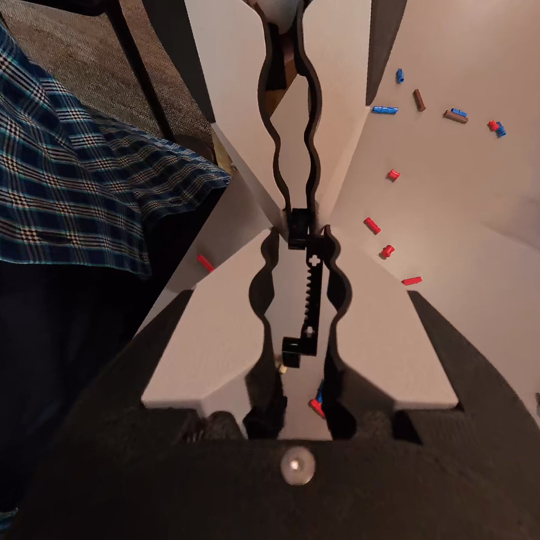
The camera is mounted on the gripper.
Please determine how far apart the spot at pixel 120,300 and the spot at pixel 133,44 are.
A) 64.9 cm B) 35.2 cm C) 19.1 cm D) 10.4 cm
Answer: A
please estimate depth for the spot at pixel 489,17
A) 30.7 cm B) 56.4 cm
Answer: A
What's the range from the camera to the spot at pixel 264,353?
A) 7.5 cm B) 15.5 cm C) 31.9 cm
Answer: A
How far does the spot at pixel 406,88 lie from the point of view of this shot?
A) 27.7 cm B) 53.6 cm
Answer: A
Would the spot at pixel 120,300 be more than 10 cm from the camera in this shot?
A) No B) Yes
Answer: B
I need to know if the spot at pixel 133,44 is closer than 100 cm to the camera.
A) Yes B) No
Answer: A
